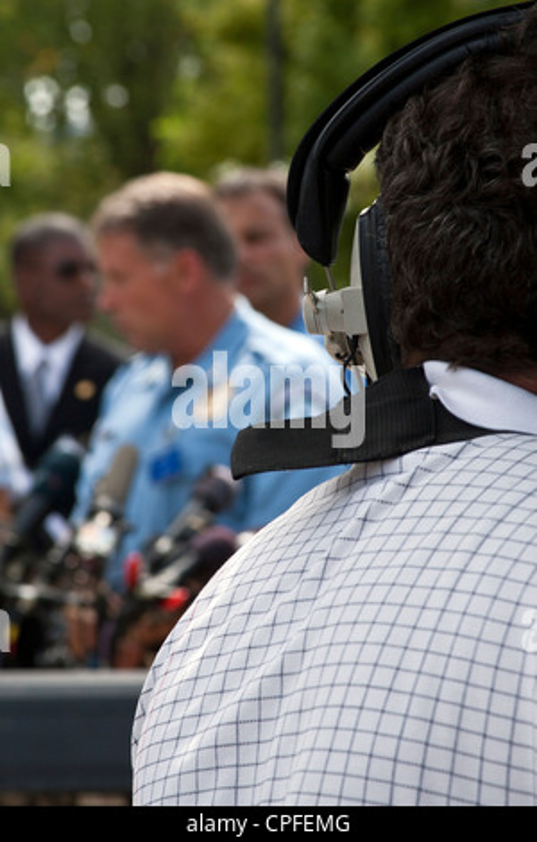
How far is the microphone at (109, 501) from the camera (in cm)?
753.9
